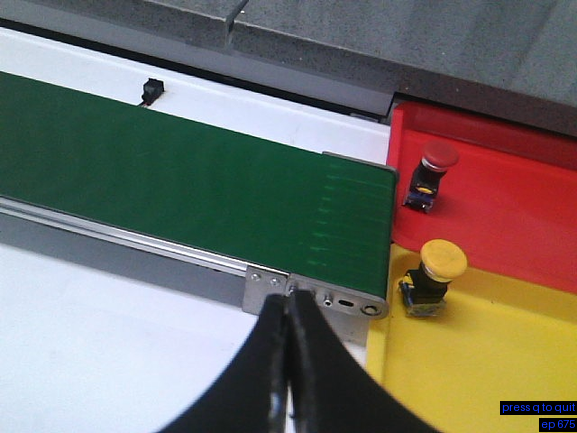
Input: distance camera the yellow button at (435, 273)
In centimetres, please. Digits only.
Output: 35.9
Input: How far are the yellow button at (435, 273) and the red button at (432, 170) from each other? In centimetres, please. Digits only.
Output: 14.0
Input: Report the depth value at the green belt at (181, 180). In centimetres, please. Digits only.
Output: 39.5
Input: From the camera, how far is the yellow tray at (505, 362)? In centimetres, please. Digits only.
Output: 38.9
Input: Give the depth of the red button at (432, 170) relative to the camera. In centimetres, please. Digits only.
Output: 46.0
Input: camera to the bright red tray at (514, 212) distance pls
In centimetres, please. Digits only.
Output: 51.7
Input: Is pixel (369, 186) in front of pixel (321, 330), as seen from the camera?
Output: No
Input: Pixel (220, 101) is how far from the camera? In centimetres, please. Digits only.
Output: 59.8
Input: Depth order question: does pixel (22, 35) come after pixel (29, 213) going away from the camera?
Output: Yes
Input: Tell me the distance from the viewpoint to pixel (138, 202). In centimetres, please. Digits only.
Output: 37.2
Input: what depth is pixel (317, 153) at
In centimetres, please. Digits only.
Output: 44.2
